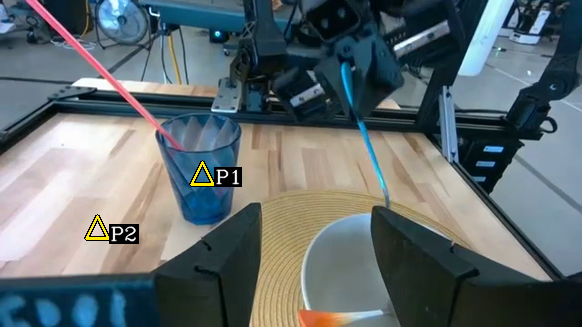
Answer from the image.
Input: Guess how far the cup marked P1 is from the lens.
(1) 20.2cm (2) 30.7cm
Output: 2
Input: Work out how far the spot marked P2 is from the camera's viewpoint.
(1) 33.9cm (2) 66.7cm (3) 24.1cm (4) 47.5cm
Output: 1
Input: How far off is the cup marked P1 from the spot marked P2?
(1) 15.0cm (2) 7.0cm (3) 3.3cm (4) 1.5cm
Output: 1
